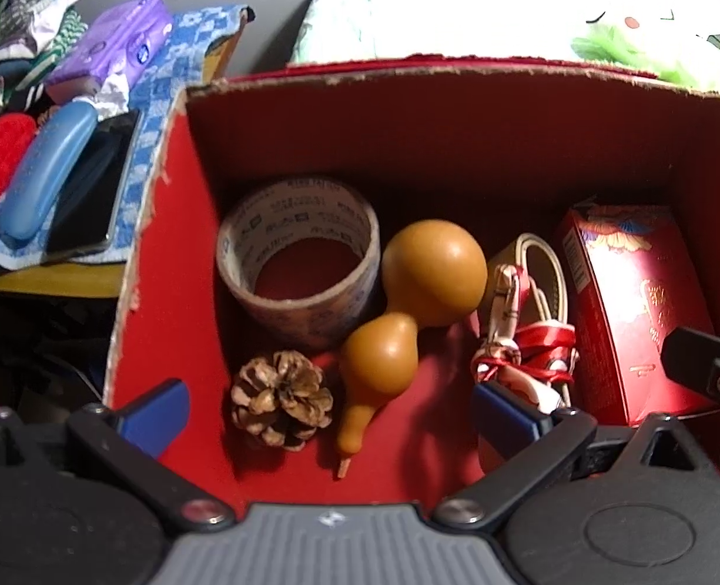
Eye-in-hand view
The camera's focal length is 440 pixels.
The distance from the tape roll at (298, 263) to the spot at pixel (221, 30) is 35.5 cm.
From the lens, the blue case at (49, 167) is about 31.4 cm away.
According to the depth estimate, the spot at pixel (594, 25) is 33.6 cm from the camera.
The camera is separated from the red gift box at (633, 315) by 20.0 cm.
